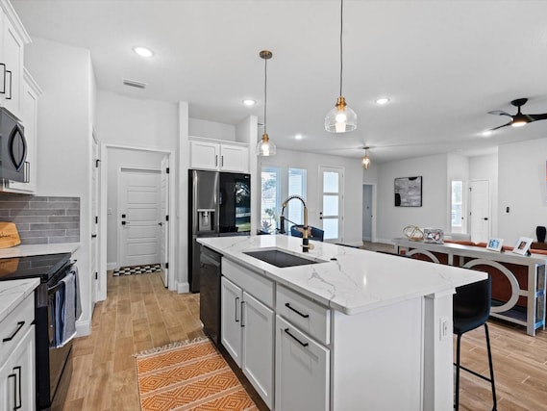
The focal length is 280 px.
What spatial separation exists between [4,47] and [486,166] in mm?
9456

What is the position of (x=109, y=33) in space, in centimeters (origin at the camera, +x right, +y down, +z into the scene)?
(-141, -148, 246)

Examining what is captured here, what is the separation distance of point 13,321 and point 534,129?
23.3 feet

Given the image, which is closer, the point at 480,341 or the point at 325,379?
the point at 325,379

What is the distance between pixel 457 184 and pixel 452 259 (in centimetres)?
542

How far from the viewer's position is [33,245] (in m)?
2.48

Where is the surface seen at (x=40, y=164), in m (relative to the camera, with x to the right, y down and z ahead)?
(-2.12, -0.38, 2.62)

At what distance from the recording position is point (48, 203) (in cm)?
264

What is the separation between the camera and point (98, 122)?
144 inches

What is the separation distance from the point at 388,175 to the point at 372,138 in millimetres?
3592

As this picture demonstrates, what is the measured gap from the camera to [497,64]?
2790 millimetres

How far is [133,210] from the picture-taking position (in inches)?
222

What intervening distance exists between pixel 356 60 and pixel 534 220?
548cm

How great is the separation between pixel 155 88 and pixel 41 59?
3.73 feet

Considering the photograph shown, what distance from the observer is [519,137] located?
5537 millimetres

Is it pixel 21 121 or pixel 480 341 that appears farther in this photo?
pixel 480 341

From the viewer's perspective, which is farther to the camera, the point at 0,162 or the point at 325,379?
the point at 0,162

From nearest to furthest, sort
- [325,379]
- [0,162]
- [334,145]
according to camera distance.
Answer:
[325,379] < [0,162] < [334,145]

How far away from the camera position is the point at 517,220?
582 cm

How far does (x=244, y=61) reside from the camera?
9.41 feet

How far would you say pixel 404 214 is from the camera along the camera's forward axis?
8.51 m

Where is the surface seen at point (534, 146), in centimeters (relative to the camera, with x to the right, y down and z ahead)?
(527, -118, 564)

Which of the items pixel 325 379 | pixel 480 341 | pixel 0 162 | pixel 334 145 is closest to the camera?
pixel 325 379
